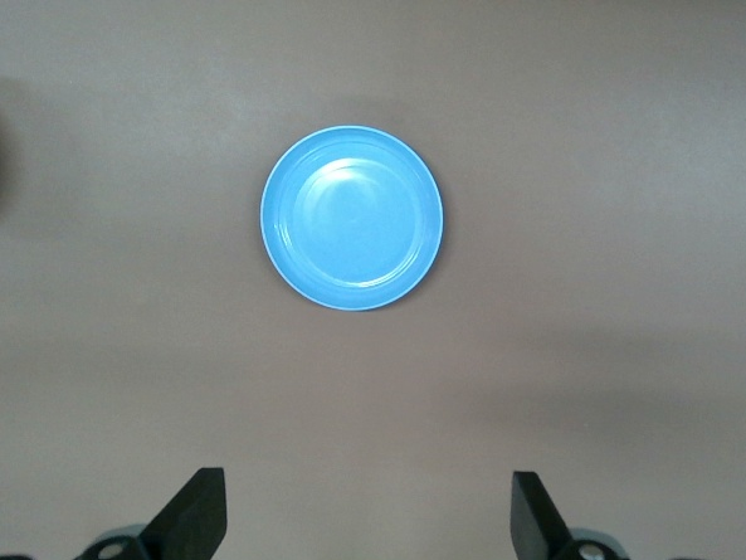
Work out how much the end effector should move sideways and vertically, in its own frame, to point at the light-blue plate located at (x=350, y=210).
1.9 in left, 4.7 in up.
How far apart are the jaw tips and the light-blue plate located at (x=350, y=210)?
Approx. 16.4 in.
